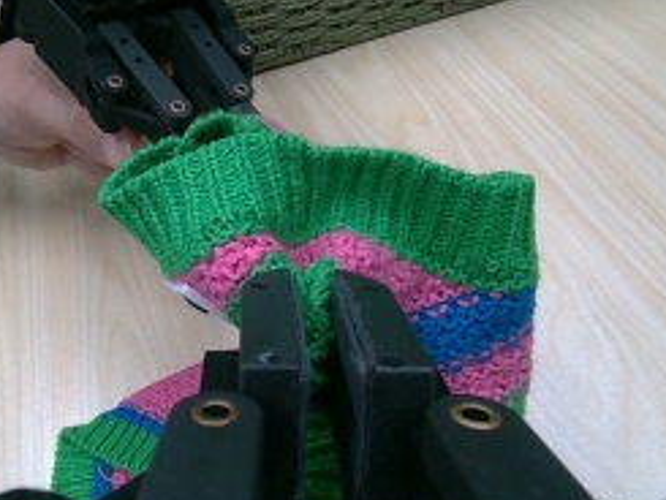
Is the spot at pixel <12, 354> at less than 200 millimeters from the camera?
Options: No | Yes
No
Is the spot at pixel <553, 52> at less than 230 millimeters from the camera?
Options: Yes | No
No
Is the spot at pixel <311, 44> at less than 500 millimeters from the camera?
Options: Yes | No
Yes
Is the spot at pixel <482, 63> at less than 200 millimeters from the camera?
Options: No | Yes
No
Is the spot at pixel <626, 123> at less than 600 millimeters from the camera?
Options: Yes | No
Yes
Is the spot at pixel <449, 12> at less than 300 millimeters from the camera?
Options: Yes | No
No
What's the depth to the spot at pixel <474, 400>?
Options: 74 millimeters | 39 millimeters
74 millimeters
